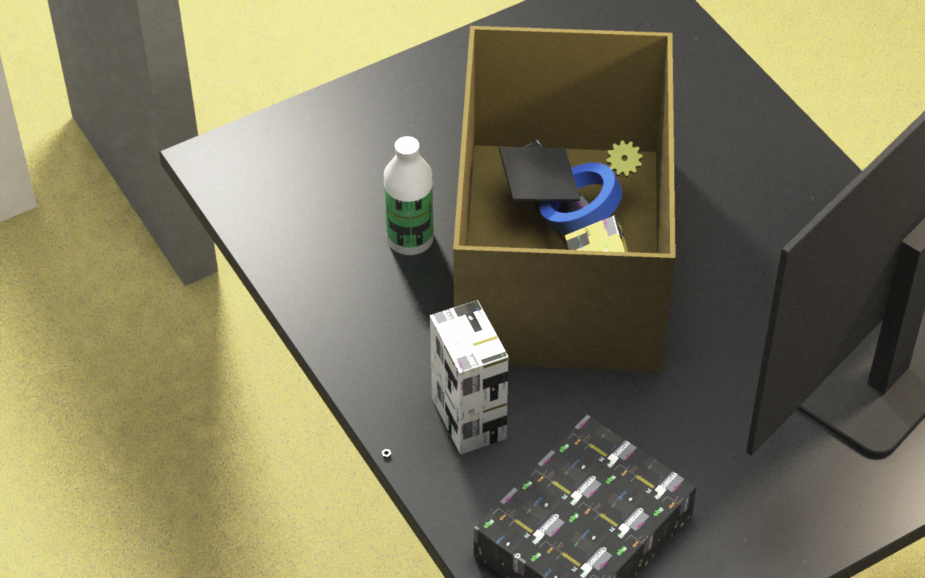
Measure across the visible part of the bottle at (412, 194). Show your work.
Physical span: about 6.1 cm
Edge pixels: (384, 196), (432, 194)
Span in the image = sqrt((432 - 384)^2 + (196 - 194)^2) = 48 px
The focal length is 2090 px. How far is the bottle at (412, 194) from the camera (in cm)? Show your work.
Distance from the camera = focal length * physical span / span in the image = 2090 * 6.1 / 48 = 265.6 cm
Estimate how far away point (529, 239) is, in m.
2.745
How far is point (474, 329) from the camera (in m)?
2.442
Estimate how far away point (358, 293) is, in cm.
269.1
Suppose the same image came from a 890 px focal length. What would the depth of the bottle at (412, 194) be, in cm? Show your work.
Distance from the camera = focal length * physical span / span in the image = 890 * 6.1 / 48 = 113.1 cm
